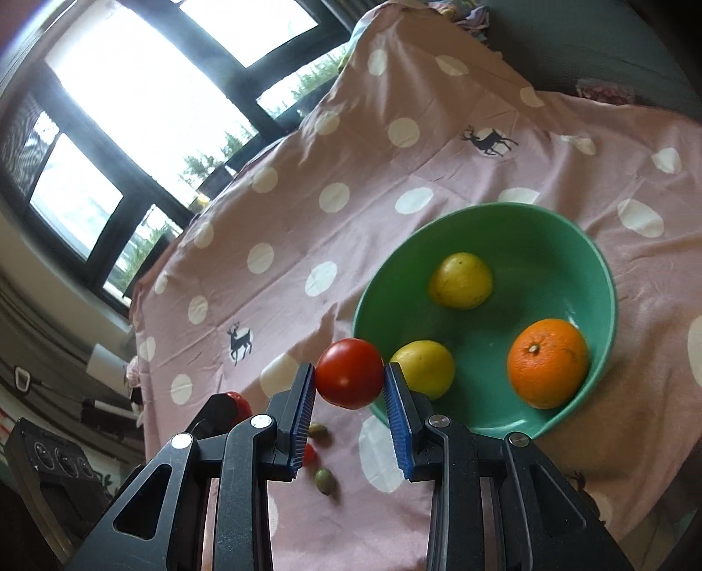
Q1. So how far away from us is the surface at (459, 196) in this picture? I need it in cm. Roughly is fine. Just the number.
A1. 35

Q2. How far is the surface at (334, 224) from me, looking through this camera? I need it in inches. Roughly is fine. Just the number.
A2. 20

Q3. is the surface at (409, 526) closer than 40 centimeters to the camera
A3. Yes

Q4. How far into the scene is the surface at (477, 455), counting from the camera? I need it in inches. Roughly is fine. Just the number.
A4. 3

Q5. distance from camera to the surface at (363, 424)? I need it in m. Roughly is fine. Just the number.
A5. 0.22

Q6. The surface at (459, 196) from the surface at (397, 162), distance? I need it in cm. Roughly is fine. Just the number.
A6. 18

